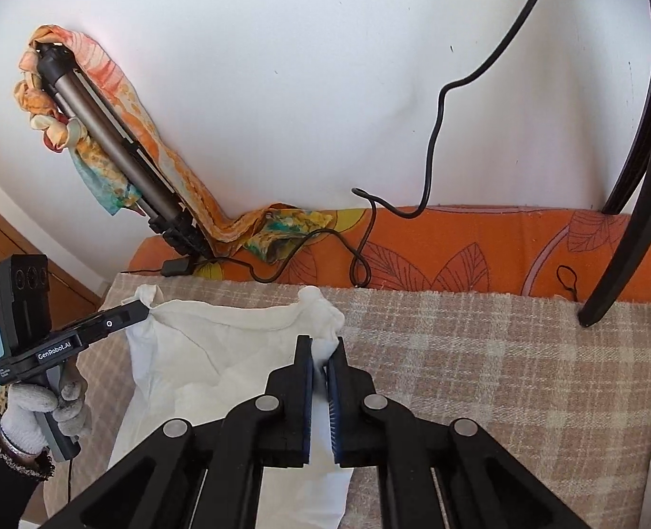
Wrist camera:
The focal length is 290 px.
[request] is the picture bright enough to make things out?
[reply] yes, it's bright and fairly clear
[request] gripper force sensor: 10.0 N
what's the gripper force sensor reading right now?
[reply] the gripper force sensor reads 10.0 N.
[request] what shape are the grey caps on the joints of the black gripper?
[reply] the grey caps are round.
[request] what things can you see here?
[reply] black gripper jaws, white cloth, plaid fabric, orange leaf-print fabric, colorful scarf, black cable, gloved hand holding a device
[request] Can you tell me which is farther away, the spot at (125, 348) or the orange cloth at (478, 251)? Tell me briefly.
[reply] The spot at (125, 348) lies farther out.
